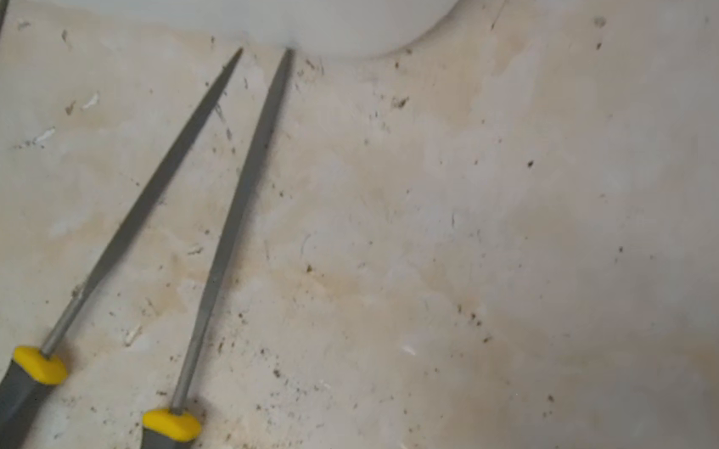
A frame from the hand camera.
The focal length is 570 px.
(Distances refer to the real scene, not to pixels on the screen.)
- Work out how far the point at [600, 47] is from the point at [611, 309]. Spell it out.
- Seven centimetres.
- Am I right that the point at [154, 328] is closer to the camera than the point at [611, 309], or not? (yes/no)
- No.
- Along the viewing direction, how far away is the point at [412, 113]? Spell it out.
- Seventeen centimetres.
- Please tell me the depth of the point at [600, 47] as seen from the camera. Spell it out.
- Sixteen centimetres.
- Please tell me the depth of the point at [561, 150] as seen from the camera. Spell it out.
- Sixteen centimetres.
- What's the depth to the point at [293, 257]? Spell it out.
- Eighteen centimetres.
- From this vantage point, how far off is the point at [527, 304]? Spell it out.
- Fifteen centimetres.
